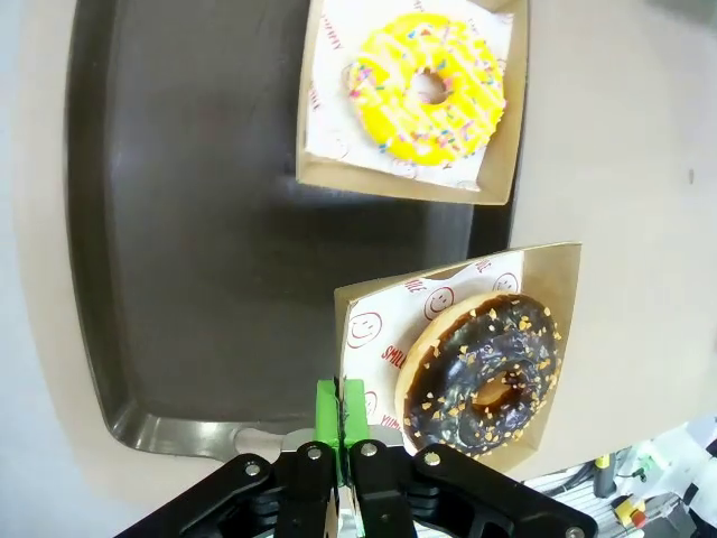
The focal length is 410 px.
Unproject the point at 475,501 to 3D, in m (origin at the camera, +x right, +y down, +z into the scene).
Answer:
(0.029, 0.052, 0.081)

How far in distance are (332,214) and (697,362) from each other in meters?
0.549

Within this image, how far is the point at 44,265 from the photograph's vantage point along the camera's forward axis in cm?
23.4

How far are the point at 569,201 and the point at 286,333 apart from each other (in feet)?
0.804

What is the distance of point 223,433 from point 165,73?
10.36 inches

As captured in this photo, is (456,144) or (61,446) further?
(61,446)

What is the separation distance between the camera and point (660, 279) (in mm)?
344

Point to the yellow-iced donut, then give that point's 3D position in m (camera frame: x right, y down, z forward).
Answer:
(426, 100), at (0.044, -0.103, 0.220)

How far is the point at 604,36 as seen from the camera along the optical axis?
25.3cm

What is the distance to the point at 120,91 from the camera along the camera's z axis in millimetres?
211

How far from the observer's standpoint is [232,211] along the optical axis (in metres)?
0.250

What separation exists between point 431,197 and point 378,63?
0.276 feet

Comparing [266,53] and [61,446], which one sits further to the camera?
[61,446]

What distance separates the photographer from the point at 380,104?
20.6 centimetres

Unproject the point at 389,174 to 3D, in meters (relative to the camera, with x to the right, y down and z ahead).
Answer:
(0.023, -0.063, 0.245)

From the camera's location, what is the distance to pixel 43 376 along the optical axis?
258 millimetres

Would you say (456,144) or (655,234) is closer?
(456,144)

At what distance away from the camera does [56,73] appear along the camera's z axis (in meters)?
0.196
